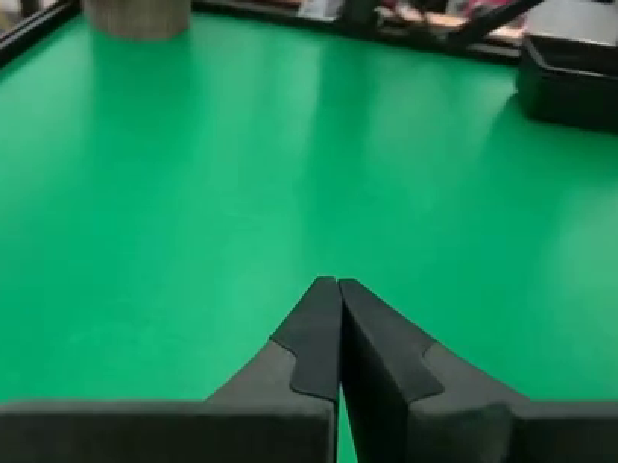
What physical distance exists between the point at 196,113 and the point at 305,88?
0.445ft

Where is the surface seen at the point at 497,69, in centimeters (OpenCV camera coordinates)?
(25.6, -22.2, 67.4)

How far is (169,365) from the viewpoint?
263 millimetres

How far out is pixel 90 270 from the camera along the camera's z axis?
308 mm

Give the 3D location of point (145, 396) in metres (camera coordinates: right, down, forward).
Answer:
(-0.083, 0.084, 0.247)

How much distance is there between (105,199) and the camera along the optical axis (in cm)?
36.4

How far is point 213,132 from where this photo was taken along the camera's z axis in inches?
17.96

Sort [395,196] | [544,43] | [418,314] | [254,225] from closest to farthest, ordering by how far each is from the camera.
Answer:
[418,314]
[254,225]
[395,196]
[544,43]

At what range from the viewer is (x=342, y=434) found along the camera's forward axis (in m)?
0.242

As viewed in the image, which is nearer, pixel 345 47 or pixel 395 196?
pixel 395 196

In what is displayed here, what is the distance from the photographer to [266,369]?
0.218 feet

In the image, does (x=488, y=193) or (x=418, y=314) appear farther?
(x=488, y=193)

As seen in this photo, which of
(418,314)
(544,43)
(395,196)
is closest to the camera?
(418,314)

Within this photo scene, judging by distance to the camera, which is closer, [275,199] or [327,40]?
[275,199]

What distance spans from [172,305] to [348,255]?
0.128 meters

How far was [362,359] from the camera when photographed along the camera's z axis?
8.2 centimetres

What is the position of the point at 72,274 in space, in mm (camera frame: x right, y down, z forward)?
(-149, 27, 304)

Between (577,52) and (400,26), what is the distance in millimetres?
232

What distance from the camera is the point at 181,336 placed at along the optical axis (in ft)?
0.911

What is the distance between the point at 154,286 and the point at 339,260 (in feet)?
0.415

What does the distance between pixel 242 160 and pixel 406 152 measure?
0.161 m

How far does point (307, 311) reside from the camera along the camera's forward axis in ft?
0.289

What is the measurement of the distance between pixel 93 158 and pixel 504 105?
18.31 inches
